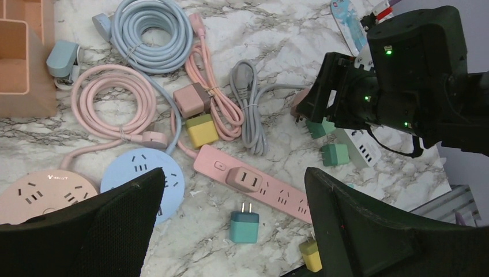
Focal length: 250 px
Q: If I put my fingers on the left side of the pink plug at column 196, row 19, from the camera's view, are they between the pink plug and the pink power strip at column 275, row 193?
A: no
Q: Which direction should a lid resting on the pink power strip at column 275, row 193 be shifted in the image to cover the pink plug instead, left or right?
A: left
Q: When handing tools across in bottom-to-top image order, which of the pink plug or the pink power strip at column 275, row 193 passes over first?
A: the pink power strip
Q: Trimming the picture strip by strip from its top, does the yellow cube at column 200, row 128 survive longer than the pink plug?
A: yes
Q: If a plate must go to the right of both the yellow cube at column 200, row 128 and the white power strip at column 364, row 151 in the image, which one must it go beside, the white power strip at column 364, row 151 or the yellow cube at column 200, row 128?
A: the white power strip
